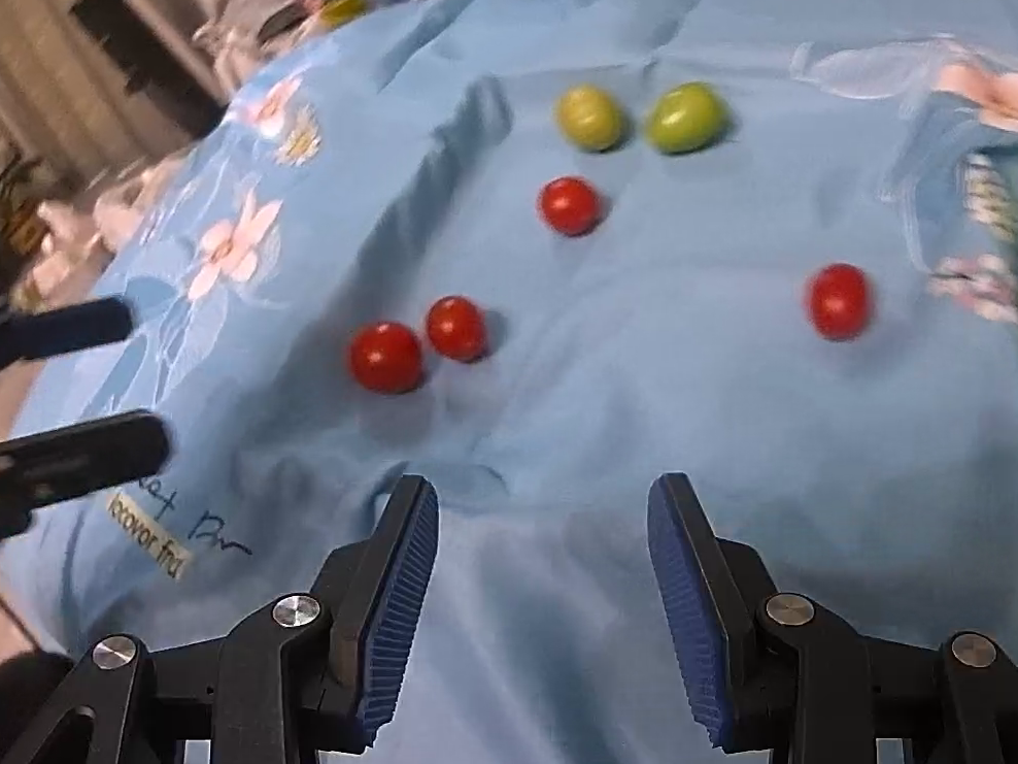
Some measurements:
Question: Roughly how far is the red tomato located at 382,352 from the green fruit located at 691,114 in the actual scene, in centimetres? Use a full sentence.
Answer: The Euclidean distance from the red tomato located at 382,352 to the green fruit located at 691,114 measures 19.2 cm.

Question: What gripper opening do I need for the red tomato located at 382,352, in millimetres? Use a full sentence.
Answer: Width-wise, the red tomato located at 382,352 comes in at 31 mm.

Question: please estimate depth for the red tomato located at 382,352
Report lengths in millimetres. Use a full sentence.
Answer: The z-distance from the camera to the red tomato located at 382,352 is 259 mm.

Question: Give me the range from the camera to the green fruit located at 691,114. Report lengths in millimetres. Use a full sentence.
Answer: From the viewpoint of this photo, the green fruit located at 691,114 is 307 mm away.

